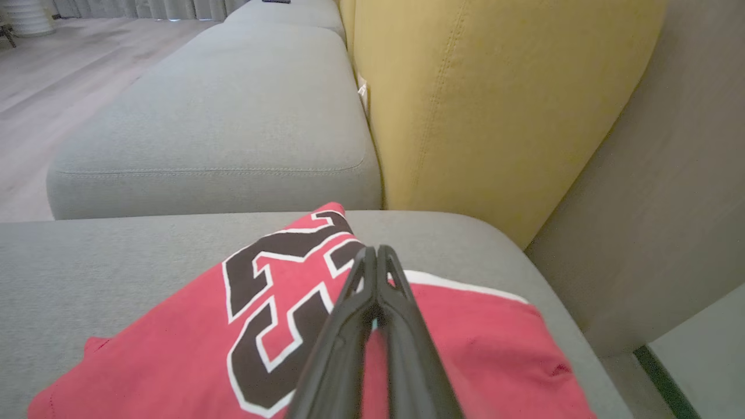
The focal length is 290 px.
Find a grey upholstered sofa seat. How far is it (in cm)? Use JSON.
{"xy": [231, 134], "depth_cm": 48.0}
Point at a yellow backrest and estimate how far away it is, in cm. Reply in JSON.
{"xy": [500, 76], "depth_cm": 33.4}
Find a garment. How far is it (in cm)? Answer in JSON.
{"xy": [141, 371], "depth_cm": 14.3}
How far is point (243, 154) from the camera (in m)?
0.461
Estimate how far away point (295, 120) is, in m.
0.543
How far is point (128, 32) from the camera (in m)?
2.284
